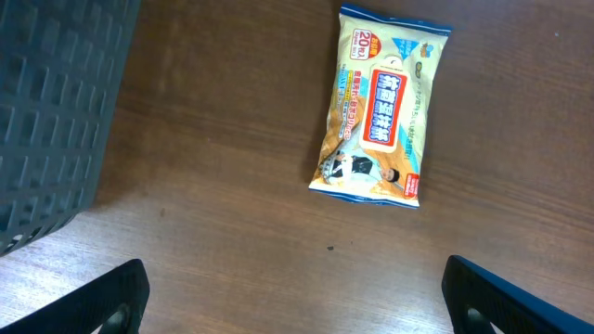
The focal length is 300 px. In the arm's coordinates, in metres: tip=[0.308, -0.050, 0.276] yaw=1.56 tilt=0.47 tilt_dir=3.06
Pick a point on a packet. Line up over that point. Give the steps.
Packet: pixel (391, 46)
Spot straight below the gripper: (289, 197)
Gap right in the picture: about 0.117 m
Gap up in the picture: about 0.180 m
Picture right, in the arm's axes = (cos(yaw), sin(yaw)) = (cos(1.56), sin(1.56)) = (0.011, 1.000)
Picture up, in the arm's axes = (-sin(yaw), cos(yaw)) = (-1.000, 0.011)
Move = gap right * picture right + gap up * picture up = 0.117 * (0.011, 1.000) + 0.180 * (-1.000, 0.011) = (-0.179, 0.119) m
Goal = tip + move = (0.308, -0.050) + (-0.179, 0.119) = (0.129, 0.069) m
Distance to move = sqrt((-0.179)^2 + 0.119^2) = 0.215 m
Already lined up (within 0.02 m)? 0.215 >= 0.02, so no
